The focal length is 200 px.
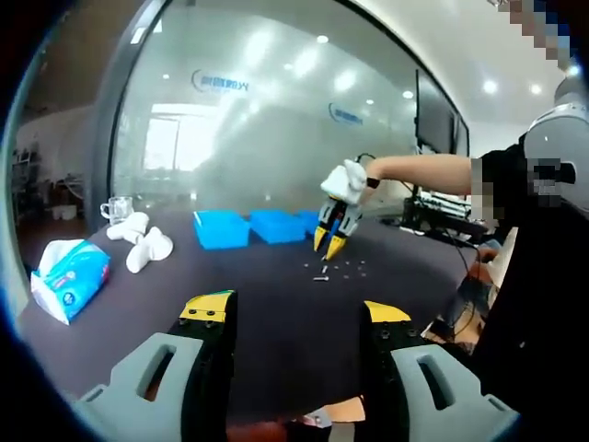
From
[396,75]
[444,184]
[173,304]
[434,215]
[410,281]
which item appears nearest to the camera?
[173,304]

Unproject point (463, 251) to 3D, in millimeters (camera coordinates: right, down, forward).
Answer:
(608, 134, 523)

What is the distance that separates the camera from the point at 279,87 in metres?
0.72

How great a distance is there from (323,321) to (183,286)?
21.2cm

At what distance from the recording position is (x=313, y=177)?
915 mm

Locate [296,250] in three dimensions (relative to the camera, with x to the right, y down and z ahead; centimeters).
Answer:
(-0.6, 8.5, 46.4)

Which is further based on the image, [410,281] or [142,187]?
[142,187]

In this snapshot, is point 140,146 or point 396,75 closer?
point 140,146

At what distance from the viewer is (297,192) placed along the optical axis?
0.89 metres

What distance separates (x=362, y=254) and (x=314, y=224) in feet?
0.66

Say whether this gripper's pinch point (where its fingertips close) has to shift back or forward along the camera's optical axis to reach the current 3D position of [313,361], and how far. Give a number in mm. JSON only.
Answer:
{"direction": "forward", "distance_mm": 33}

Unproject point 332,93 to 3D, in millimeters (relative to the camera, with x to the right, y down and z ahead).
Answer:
(172, -631, 857)

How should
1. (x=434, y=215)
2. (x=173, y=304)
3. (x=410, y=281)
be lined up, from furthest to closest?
(x=434, y=215)
(x=410, y=281)
(x=173, y=304)

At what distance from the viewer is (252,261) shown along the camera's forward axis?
0.38 meters

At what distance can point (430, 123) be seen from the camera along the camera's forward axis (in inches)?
28.94

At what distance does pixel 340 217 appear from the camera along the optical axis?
1.405 ft

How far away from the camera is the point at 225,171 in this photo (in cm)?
70.1

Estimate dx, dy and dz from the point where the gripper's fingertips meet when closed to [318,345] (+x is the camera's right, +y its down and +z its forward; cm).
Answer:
(2.4, 9.3, 5.5)

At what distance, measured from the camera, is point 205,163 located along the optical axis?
654mm

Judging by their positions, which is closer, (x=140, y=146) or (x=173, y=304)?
(x=173, y=304)

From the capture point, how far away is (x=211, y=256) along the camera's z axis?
371 mm

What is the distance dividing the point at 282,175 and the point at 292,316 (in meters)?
0.68

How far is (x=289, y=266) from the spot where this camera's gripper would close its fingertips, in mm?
257

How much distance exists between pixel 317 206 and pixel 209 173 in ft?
1.76

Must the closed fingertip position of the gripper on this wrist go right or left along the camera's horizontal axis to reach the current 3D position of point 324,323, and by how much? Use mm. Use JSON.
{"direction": "right", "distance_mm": 34}

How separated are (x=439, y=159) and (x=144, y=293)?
22.20 inches

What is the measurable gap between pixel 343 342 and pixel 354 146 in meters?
1.01
